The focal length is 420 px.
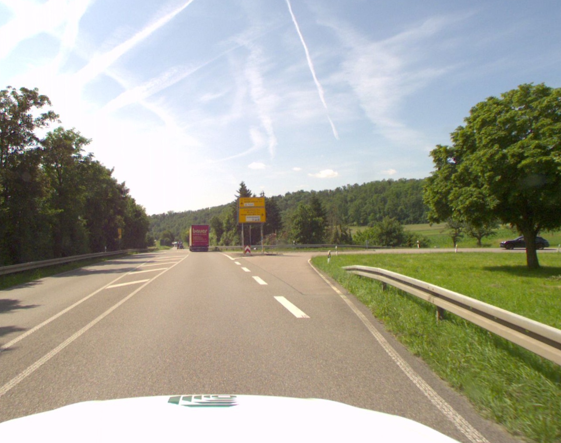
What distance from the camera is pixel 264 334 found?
6.59m

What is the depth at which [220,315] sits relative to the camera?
8.11 meters

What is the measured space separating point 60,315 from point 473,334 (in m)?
7.05

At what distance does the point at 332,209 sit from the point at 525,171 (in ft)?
159

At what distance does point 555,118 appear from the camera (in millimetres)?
24833

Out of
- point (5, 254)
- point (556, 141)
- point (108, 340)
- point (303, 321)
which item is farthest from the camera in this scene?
point (556, 141)

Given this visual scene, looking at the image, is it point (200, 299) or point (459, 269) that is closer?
point (200, 299)

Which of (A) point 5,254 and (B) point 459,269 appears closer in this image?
(A) point 5,254

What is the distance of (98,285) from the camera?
1370 cm

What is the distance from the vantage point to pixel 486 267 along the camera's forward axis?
29682 millimetres

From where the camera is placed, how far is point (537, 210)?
2672cm

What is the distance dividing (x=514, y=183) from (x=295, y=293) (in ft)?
56.6

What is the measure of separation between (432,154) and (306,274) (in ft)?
51.7

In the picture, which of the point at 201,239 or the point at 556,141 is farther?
the point at 201,239

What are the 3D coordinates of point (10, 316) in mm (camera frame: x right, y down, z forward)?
(-5688, 1982, 7888)

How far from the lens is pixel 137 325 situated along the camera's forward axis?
6951mm

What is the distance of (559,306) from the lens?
1108cm

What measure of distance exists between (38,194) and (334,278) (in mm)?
20077

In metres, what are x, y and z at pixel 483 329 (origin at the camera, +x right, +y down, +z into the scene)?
(2.38, 1.32, 5.72)

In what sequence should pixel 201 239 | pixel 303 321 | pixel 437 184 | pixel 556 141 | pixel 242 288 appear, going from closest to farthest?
pixel 303 321, pixel 242 288, pixel 556 141, pixel 437 184, pixel 201 239

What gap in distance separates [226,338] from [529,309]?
7.04 metres

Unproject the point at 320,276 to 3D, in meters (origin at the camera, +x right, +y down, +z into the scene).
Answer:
(1.38, 2.17, 17.17)

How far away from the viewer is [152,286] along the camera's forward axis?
12775 millimetres
